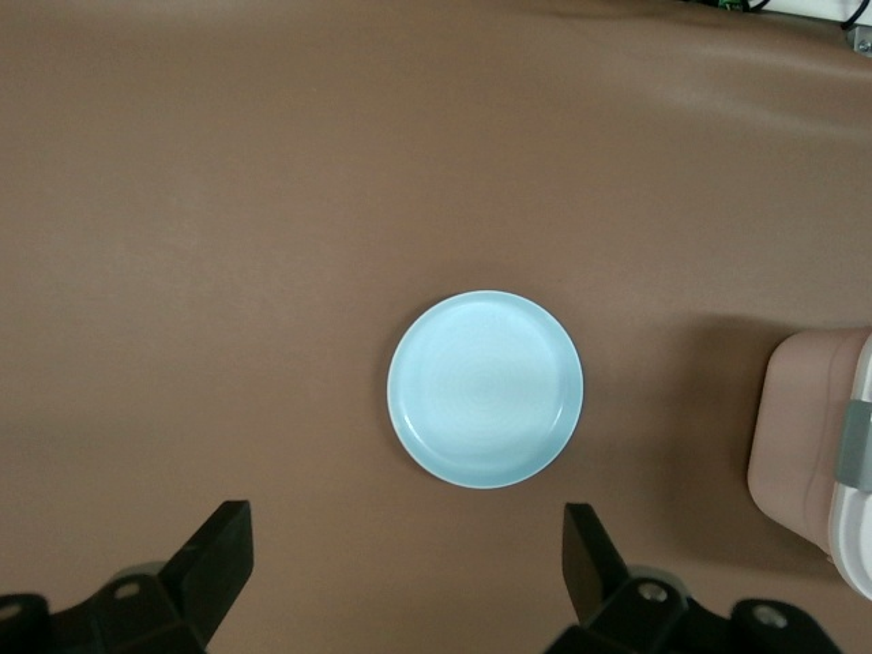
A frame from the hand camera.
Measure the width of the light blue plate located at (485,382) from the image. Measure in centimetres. ~18.5 centimetres
